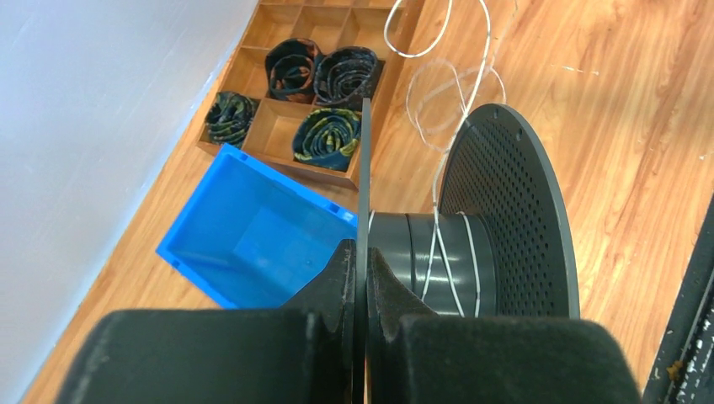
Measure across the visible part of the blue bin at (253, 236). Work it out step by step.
Real size ≈ 14.8 cm
Edges: (218, 302), (295, 181)
Size in pixels = √((295 − 218)² + (302 − 181)²) = 143 px
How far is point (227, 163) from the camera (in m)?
0.44
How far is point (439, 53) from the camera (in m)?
0.52
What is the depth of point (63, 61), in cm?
45.3
